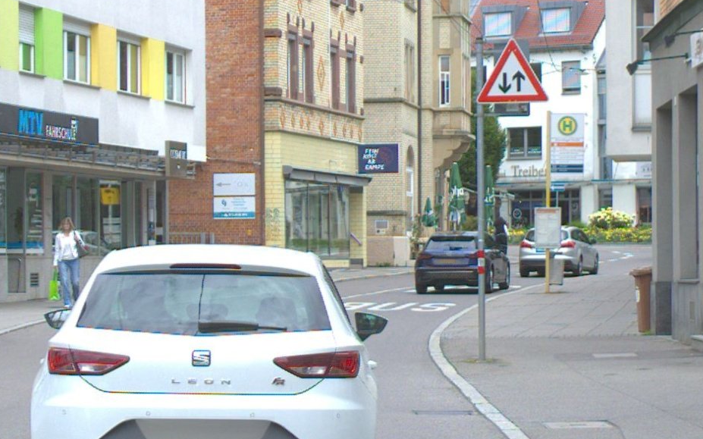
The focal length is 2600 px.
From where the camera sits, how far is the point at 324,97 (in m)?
74.3

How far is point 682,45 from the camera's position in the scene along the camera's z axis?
35.7m

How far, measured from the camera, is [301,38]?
72310 mm

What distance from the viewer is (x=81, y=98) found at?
178 feet

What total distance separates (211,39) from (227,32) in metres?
1.42

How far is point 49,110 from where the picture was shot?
49356 millimetres

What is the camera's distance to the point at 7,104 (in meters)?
47.7

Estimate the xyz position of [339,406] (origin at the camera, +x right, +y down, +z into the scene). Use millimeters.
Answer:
(-56, 868, 12133)

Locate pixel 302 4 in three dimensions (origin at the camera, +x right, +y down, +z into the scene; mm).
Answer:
(-1376, -5914, 72284)

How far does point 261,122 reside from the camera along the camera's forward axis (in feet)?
238

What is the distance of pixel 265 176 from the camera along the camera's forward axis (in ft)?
237

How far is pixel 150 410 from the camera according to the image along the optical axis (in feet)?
39.5

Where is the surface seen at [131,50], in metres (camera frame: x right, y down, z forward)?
(-4.90, -3.73, 57.70)
